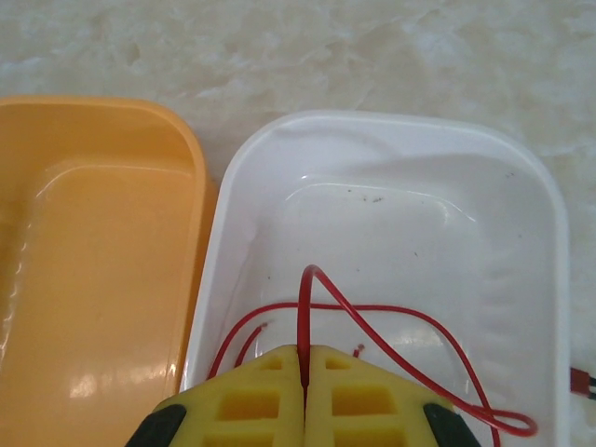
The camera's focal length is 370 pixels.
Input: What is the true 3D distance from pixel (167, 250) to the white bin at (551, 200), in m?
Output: roughly 0.219 m
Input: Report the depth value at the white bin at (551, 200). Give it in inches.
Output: 6.6 in or so.
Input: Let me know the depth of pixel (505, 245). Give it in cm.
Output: The depth is 20.3 cm.
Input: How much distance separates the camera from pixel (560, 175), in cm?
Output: Maybe 23.3 cm.
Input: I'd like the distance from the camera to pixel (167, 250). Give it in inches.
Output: That's 9.5 in.
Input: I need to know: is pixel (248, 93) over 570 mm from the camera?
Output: No.
